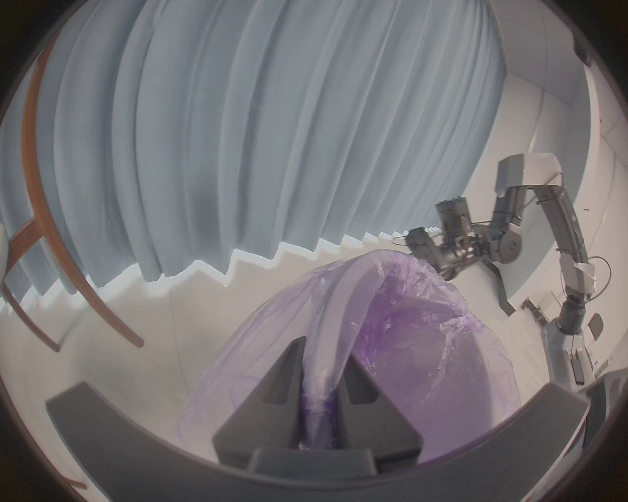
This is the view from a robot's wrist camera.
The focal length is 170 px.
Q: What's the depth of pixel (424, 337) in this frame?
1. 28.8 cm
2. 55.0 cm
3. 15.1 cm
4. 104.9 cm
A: 3.
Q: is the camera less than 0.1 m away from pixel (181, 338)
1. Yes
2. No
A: 2.
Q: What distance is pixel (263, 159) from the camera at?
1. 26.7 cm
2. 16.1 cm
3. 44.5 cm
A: 3.
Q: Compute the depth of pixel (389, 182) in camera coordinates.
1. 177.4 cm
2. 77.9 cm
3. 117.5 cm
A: 2.
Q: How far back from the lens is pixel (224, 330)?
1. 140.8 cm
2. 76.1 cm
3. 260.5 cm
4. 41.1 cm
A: 4.
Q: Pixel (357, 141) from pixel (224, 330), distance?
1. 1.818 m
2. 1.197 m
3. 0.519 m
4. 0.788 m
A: 4.
